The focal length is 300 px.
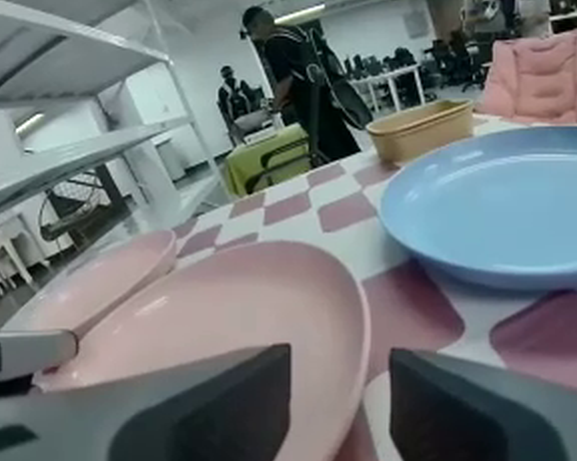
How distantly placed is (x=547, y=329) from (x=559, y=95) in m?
1.80

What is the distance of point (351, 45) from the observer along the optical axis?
5.26 m

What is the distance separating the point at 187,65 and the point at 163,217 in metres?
4.69

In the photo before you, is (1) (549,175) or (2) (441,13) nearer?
(1) (549,175)

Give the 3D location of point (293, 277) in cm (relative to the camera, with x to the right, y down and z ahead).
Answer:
(0.3, 3.7, 23.6)

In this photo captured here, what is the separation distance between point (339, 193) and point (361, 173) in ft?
0.22

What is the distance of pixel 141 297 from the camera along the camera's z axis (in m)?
0.28

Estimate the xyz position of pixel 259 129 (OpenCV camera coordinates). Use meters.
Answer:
(-0.260, -0.850, 2.487)

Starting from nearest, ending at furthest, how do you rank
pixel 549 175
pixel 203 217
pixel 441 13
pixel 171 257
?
pixel 549 175, pixel 171 257, pixel 203 217, pixel 441 13

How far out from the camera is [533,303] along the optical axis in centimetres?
13.5

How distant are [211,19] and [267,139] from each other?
405.3cm

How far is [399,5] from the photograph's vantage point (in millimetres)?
4779

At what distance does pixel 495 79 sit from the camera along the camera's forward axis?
1.33m

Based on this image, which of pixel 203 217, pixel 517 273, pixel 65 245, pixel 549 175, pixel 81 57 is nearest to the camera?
pixel 517 273

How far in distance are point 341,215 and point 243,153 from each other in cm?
204.1

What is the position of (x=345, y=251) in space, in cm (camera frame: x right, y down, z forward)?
(5.1, 2.0, 27.3)

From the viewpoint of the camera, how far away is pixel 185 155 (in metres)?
5.51

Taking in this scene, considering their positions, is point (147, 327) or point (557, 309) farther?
point (147, 327)

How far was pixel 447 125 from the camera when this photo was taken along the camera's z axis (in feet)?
1.25

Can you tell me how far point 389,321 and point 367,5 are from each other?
21.887ft

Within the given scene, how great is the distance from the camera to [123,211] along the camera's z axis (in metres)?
4.76

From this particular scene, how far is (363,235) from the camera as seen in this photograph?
0.28 meters

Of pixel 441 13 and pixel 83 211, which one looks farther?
pixel 441 13
